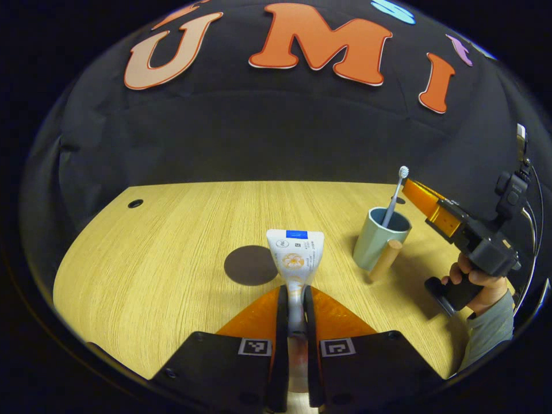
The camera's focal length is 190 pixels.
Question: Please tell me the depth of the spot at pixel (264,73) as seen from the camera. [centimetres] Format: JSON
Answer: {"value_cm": 35.6}

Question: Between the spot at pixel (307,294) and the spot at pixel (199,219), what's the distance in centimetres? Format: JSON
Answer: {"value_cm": 32.4}

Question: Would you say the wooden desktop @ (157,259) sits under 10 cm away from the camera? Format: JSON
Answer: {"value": false}

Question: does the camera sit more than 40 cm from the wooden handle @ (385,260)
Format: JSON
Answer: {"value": false}

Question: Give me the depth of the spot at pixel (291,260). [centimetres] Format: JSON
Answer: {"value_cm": 13.7}

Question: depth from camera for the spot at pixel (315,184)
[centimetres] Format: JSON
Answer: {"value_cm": 58.5}

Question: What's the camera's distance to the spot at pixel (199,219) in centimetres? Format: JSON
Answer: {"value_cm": 38.1}

